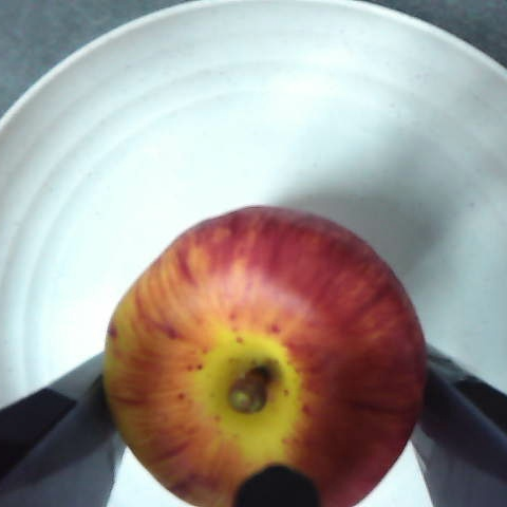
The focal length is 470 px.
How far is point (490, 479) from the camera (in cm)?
8.6
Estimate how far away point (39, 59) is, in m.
0.162
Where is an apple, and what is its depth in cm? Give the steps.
Location: (265, 345)
Edge pixels: (105, 355), (425, 358)
Apparent span = sqrt((425 - 105)^2 + (358 - 355)^2) = 320 px
True span ≈ 6.3 cm
Depth = focal length * true span / apparent span = 470 * 6.3 / 320 = 9.3 cm
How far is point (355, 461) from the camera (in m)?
0.087
